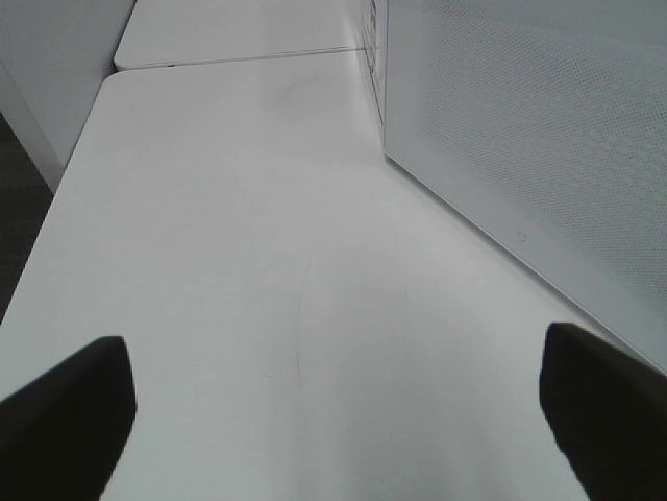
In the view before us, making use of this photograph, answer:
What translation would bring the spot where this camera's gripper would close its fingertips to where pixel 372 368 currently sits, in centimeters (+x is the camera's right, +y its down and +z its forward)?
(3.1, 7.4, 26.4)

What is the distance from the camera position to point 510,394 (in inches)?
14.36

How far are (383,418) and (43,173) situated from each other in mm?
474

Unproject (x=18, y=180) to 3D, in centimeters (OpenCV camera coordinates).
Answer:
(-116.1, -17.6, 192.5)

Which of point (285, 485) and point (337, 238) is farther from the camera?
point (337, 238)

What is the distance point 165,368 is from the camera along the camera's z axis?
0.40m

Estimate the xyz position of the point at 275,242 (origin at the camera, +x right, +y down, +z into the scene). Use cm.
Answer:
(-5.2, 1.4, 48.1)

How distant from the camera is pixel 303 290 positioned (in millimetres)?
440

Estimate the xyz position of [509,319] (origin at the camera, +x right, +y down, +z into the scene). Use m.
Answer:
(0.140, 0.072, 0.407)

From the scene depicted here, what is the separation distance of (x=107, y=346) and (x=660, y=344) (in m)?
0.37

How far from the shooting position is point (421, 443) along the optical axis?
34.5cm

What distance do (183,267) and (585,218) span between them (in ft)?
1.09

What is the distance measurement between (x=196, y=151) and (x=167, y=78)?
17.7 cm

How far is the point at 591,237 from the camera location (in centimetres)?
36.0

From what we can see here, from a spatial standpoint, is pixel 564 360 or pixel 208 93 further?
pixel 208 93

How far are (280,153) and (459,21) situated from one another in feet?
0.84

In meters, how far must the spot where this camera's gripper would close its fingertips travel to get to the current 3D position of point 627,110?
0.26

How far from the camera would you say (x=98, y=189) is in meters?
0.55

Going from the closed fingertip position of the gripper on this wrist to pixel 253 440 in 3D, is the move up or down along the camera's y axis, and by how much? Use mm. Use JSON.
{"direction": "down", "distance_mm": 114}

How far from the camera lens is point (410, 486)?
1.071ft

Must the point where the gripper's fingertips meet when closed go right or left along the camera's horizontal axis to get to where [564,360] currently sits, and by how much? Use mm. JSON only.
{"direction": "right", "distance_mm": 49}

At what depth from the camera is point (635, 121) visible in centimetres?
29.3

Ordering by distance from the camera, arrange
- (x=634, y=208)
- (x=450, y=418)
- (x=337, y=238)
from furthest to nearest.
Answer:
(x=337, y=238), (x=450, y=418), (x=634, y=208)

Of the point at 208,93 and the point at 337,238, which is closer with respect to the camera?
the point at 337,238

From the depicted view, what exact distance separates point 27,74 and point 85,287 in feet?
0.79

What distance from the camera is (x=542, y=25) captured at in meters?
0.32

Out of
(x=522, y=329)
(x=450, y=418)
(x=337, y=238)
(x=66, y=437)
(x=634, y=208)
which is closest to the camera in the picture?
(x=66, y=437)
